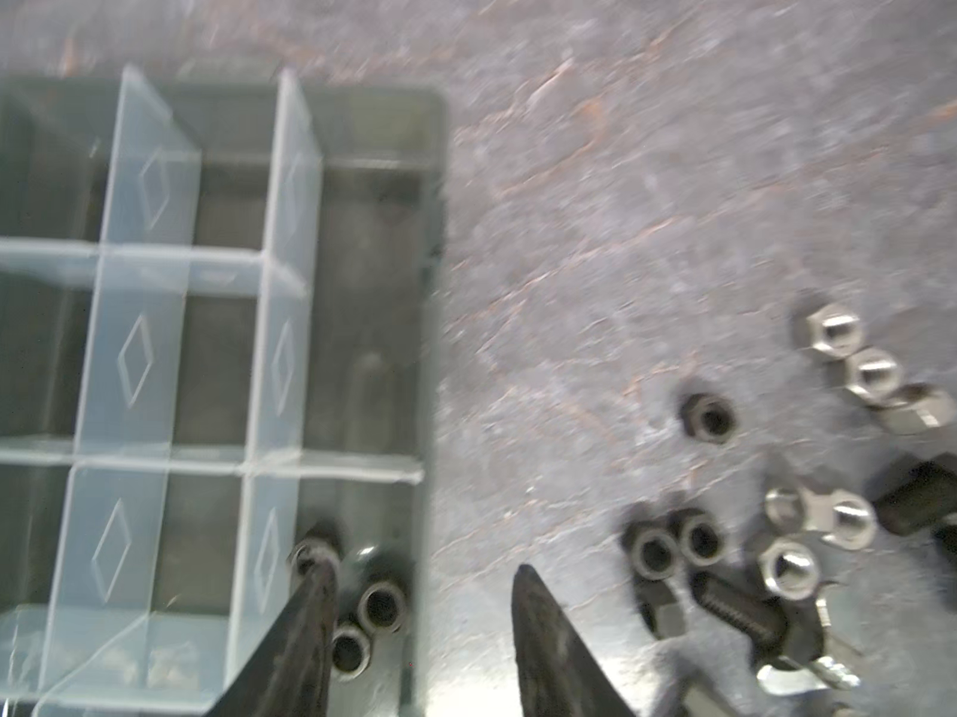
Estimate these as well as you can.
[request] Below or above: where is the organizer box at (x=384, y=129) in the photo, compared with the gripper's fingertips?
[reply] Above.
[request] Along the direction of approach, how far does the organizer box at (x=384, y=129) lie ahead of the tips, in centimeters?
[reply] 14.6 centimeters.
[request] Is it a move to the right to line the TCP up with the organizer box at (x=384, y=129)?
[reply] Nope.
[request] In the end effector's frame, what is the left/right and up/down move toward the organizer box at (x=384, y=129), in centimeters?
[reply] Left: 1.7 centimeters, then up: 9.1 centimeters.
